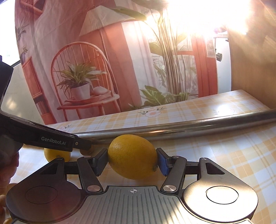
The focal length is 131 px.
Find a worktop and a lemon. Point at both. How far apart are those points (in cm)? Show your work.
Worktop: at (224, 155), depth ≈ 15.0 cm
Lemon: at (132, 157), depth ≈ 12.0 cm
Gap across the image ≈ 13.5 cm
Depth gap = 15.0 − 12.0 = 3.0 cm
Distance = √(gap across the image² + depth gap²) = √(13.5² + 3.0²) = 13.8 cm
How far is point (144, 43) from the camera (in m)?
0.492
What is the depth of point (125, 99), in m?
0.668
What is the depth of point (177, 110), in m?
0.306
